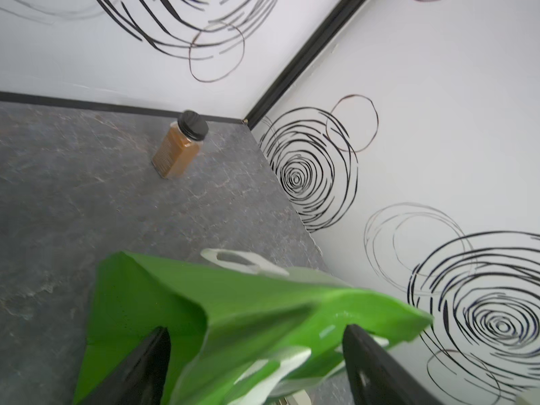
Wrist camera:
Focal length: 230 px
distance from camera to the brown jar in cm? It's 32.7 cm away.
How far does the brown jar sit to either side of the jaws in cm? Estimate: 10.5 cm to the left.
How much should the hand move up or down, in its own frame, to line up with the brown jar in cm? A correction of 1.1 cm up.
